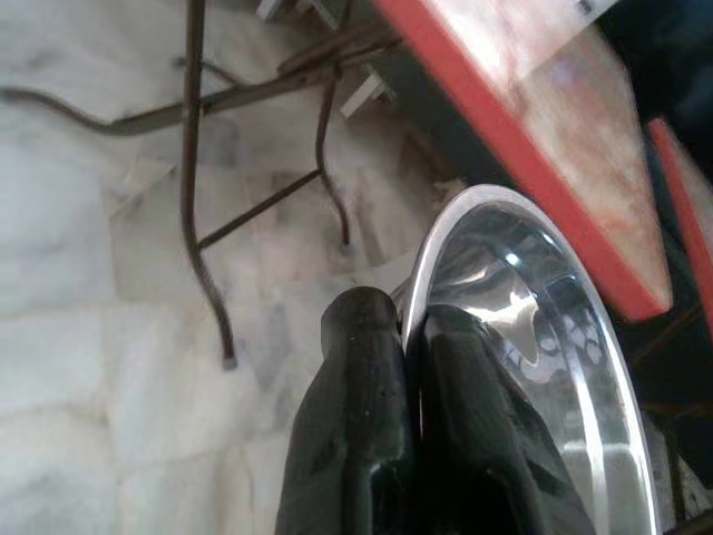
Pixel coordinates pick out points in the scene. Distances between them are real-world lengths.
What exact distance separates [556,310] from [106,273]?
2.690ft

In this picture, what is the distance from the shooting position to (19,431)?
24.67 inches

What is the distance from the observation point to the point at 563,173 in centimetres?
22.9

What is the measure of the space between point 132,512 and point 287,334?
42.8 centimetres

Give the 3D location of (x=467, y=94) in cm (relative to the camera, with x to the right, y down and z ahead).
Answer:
(5.5, -9.0, 23.2)

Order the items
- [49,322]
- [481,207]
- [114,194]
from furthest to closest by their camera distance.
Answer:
[114,194] → [49,322] → [481,207]

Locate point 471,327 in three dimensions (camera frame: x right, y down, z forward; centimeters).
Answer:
(2.1, 1.1, 8.4)

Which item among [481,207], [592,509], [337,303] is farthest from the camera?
[592,509]

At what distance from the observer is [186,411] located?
0.786 metres

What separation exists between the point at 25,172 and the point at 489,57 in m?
0.868

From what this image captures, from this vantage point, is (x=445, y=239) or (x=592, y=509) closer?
(x=445, y=239)

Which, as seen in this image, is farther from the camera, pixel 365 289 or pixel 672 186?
pixel 672 186

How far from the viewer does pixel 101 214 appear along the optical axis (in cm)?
83.9

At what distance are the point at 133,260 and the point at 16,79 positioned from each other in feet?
1.348

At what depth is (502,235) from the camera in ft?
0.535

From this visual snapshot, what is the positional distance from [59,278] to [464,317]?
0.856 meters

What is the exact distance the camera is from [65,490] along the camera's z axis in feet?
2.069

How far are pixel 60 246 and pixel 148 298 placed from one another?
169 mm

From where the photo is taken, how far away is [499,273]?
0.569 ft

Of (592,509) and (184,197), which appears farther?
(184,197)

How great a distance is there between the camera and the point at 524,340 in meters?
0.181

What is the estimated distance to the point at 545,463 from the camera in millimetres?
63

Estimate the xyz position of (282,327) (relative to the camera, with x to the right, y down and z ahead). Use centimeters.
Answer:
(-17.2, 13.1, 98.6)
